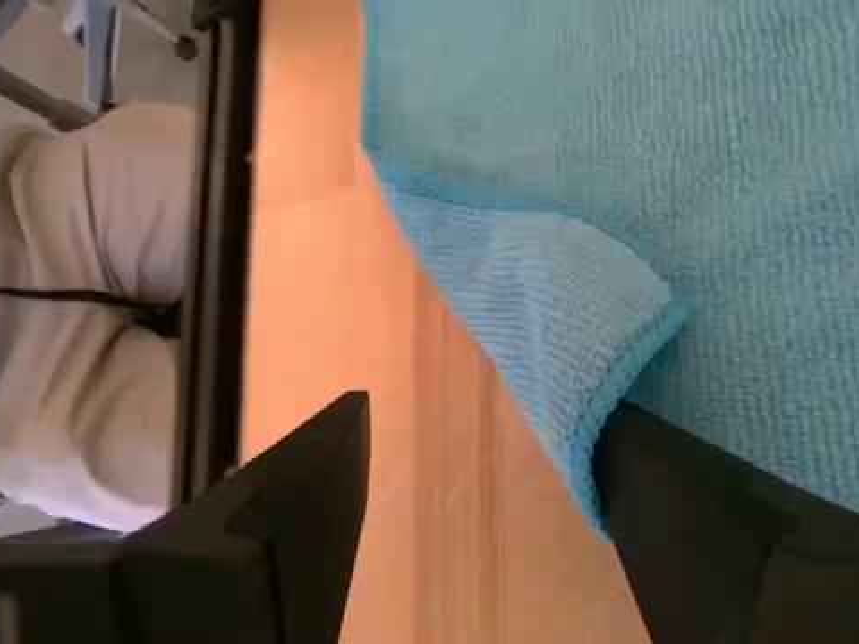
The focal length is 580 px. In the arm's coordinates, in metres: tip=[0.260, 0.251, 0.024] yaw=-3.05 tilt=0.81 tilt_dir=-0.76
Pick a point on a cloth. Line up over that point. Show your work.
Cloth: at (763, 140)
Spot straight below the gripper: (564, 425)
Offset right in the image ≈ 0.047 m
Offset up in the image ≈ 0.058 m
Image right, in the arm's axes = (cos(yaw), sin(yaw)) = (cos(-3.05), sin(-3.05)) = (-0.996, -0.091)
Image up, in the arm's axes = (-sin(yaw), cos(yaw)) = (0.091, -0.996)
Move = offset right * image right + offset up * image up = 0.047 * (-0.996, -0.091) + 0.058 * (0.091, -0.996) = (-0.042, -0.062) m
Target = tip + move = (0.260, 0.251) + (-0.042, -0.062) = (0.218, 0.189) m
Length of the move = sqrt((-0.042)^2 + (-0.062)^2) = 0.075 m
Lined up before the move (within 0.02 m)? 0.075 >= 0.02, so no
